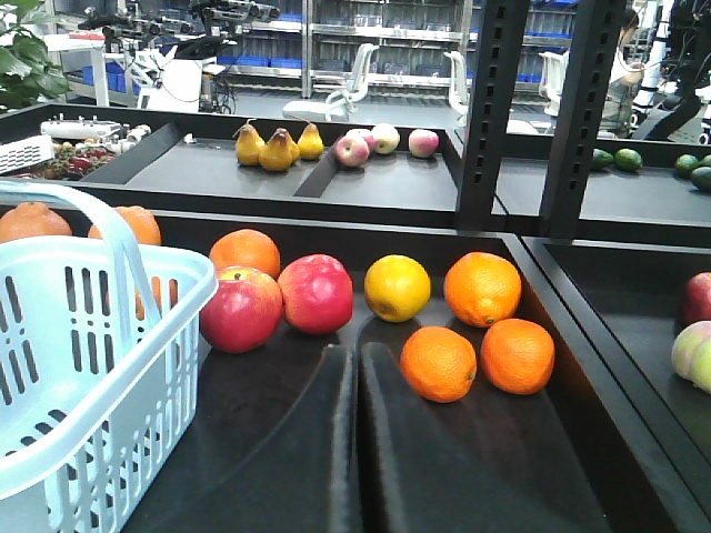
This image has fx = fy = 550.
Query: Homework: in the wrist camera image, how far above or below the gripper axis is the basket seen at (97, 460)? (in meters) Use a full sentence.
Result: In the end effector frame, the vertical misalignment between the approach axis and the basket seen at (97, 460) is 0.151 m down.
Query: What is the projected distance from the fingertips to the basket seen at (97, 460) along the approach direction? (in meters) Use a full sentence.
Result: The forward distance from the fingertips along the tool axis to the basket seen at (97, 460) is 0.149 m.
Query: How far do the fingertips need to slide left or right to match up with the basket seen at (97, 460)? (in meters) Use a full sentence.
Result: Centering the tool tip on the basket seen at (97, 460) calls for a sideways translation of 0.143 m to the left.
